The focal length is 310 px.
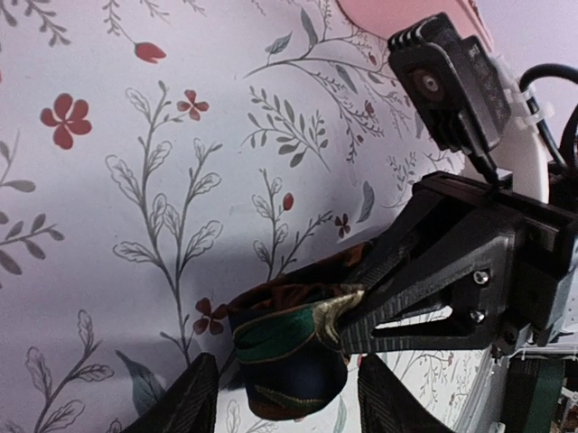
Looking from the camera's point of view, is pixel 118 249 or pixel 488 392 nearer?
pixel 118 249

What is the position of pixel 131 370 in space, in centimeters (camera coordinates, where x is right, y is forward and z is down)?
(-4.7, 7.8, 4.8)

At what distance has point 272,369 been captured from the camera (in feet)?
0.273

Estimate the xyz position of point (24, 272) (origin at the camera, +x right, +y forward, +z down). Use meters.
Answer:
(-0.071, 0.061, 0.016)

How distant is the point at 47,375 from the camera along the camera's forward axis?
0.060 meters

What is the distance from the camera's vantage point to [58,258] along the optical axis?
6.9 cm

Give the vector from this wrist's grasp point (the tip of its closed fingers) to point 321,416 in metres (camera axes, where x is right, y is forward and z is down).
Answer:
(0.017, 0.035, 0.049)

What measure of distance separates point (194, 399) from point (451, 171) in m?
0.328

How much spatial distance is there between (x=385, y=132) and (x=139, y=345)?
0.632 feet

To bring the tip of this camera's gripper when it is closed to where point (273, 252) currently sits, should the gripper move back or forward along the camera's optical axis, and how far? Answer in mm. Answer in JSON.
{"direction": "forward", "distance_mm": 28}

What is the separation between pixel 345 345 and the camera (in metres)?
0.107

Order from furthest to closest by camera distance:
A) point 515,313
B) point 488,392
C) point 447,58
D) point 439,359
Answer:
point 488,392, point 439,359, point 515,313, point 447,58

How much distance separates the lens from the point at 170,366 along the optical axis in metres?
0.086

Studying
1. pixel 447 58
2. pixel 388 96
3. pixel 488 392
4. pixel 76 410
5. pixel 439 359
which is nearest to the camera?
pixel 76 410

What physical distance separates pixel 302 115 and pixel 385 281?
86mm

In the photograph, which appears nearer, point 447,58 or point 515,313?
point 447,58

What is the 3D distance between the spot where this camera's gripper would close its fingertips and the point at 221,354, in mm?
24

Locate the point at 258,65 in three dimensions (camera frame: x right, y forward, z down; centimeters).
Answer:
(-1.3, 12.9, -6.7)

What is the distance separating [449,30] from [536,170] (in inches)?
2.96

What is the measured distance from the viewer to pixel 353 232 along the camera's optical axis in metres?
0.161

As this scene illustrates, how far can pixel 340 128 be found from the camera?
0.542ft

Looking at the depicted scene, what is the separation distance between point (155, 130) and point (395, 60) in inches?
3.69

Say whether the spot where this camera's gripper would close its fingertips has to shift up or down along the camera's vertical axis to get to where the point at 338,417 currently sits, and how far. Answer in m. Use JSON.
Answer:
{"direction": "down", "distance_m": 0.057}

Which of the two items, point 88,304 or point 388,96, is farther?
point 388,96

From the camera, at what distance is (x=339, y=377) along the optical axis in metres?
0.093

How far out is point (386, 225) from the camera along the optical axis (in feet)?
0.610

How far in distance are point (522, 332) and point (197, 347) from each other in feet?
0.434
